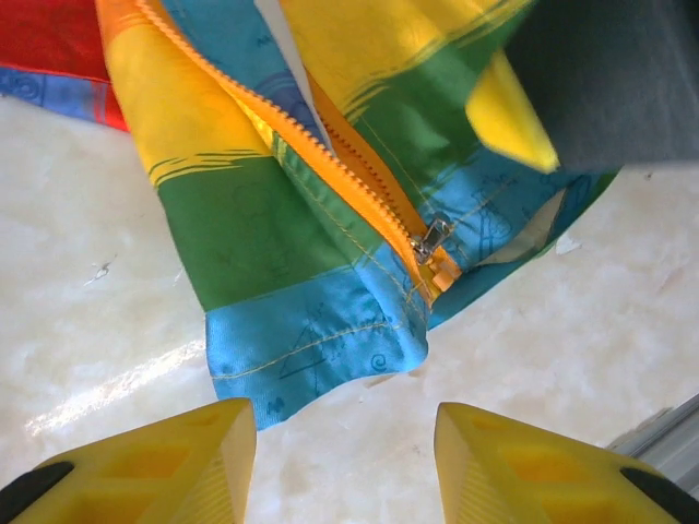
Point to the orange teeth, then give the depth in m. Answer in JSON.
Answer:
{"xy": [273, 120], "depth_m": 0.151}

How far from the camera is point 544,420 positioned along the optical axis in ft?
0.669

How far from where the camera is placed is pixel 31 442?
160 millimetres

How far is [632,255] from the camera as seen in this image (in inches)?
8.95

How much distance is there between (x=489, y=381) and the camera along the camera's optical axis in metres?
0.201

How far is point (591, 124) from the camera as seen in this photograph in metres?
0.103

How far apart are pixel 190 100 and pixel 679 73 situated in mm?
144

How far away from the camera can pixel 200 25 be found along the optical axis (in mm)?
166

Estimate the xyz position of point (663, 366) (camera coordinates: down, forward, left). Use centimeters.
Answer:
(5.3, 22.2, -16.8)

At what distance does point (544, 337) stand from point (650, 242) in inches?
3.38

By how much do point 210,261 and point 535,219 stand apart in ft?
0.505

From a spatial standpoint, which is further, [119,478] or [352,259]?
[352,259]

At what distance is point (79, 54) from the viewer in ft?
0.572

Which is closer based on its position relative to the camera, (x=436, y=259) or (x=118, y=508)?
(x=118, y=508)

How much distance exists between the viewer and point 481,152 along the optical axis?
0.672ft

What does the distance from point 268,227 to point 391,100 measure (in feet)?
0.292

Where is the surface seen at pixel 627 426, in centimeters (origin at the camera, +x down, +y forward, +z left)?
(8.1, 21.3, -14.3)

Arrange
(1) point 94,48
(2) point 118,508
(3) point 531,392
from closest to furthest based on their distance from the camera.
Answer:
(2) point 118,508 → (1) point 94,48 → (3) point 531,392
